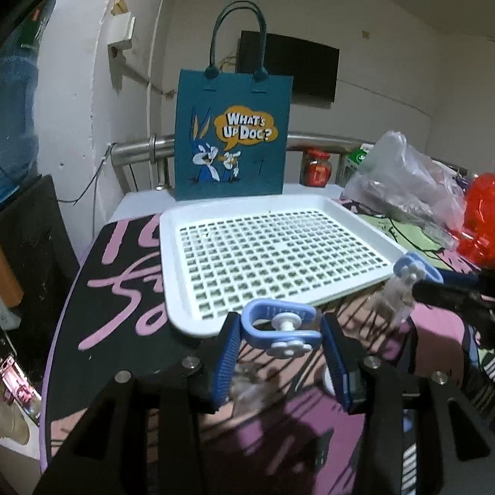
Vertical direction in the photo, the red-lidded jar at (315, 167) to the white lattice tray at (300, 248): down.
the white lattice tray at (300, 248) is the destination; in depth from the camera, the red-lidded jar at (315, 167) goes closer
